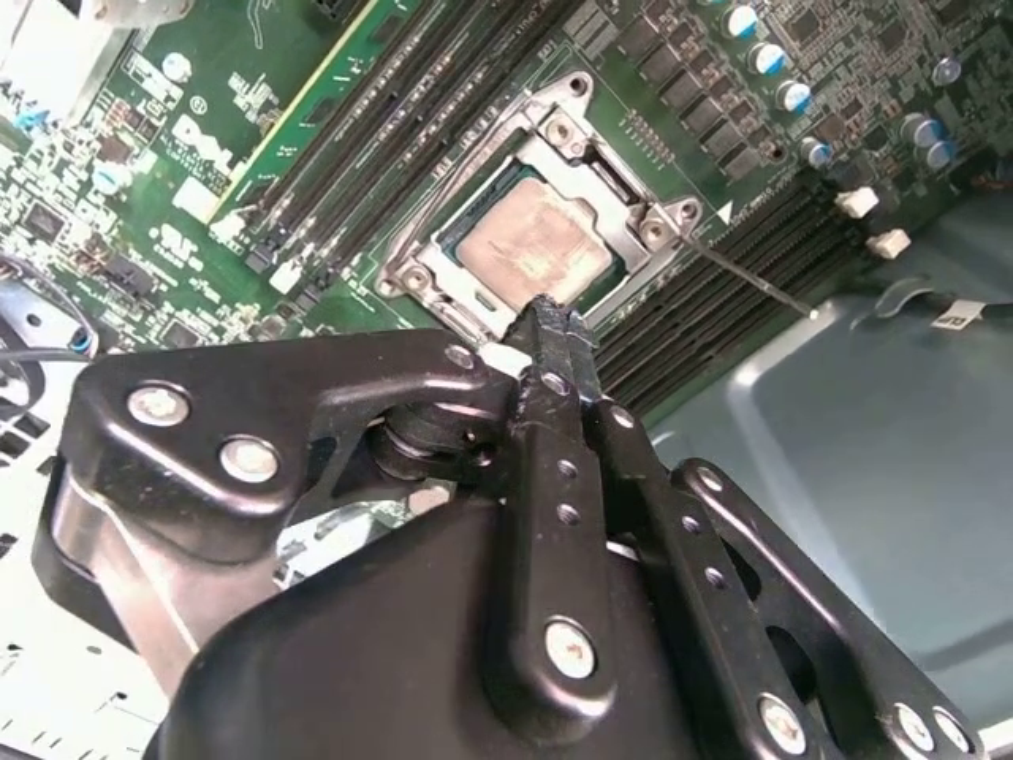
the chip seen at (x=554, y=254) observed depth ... 21 centimeters
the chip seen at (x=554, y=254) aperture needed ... 4 centimeters
